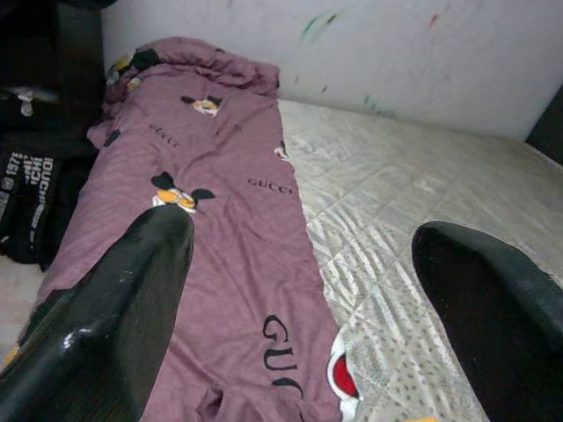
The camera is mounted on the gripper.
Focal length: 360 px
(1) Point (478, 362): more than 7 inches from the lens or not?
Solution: no
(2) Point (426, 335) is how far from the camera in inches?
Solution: 22.7
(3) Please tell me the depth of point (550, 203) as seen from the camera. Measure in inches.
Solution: 45.9
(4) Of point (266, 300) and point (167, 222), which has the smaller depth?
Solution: point (167, 222)
